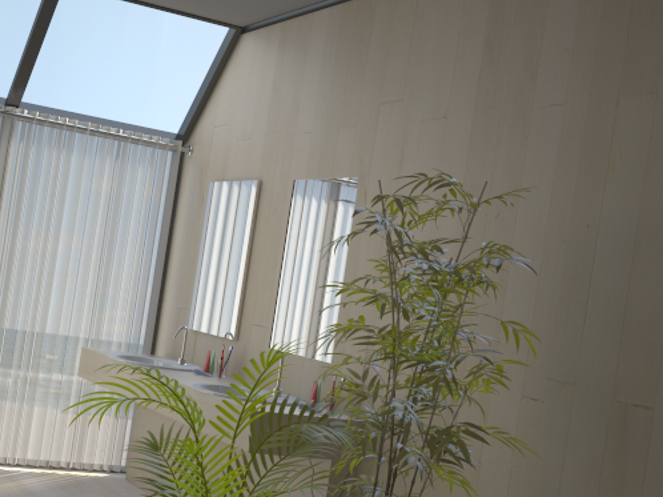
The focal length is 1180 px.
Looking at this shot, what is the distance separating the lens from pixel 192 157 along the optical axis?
23.8 ft

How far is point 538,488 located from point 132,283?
12.2 feet

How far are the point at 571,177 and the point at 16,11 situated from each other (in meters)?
14.0

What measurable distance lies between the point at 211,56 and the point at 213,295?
11.2 m

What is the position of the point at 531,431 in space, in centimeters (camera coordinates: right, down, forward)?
(69, 63, 413)

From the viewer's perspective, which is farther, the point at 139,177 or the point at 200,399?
the point at 139,177

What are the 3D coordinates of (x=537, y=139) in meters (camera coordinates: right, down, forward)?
(0.75, -0.40, 4.35)

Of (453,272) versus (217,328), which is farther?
(217,328)

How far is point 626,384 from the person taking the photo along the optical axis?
3.77 metres

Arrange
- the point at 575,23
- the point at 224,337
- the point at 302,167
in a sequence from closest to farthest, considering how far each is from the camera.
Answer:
the point at 575,23 → the point at 302,167 → the point at 224,337

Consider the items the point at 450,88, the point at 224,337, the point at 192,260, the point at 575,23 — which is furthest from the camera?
the point at 192,260

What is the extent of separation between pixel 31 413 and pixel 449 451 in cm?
378

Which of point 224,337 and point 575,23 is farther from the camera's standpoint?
point 224,337

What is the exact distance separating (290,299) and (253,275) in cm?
47

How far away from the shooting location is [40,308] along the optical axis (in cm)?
692

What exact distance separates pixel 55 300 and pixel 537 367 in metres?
3.65

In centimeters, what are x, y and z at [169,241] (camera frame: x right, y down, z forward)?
(-102, -4, 737)

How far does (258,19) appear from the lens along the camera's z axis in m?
6.59

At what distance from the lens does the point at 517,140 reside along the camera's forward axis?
4452 millimetres

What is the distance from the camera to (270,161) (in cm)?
628

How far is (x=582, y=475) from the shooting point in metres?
3.88

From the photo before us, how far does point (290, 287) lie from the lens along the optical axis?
587 cm

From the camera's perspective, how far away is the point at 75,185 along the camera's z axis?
6.96 m
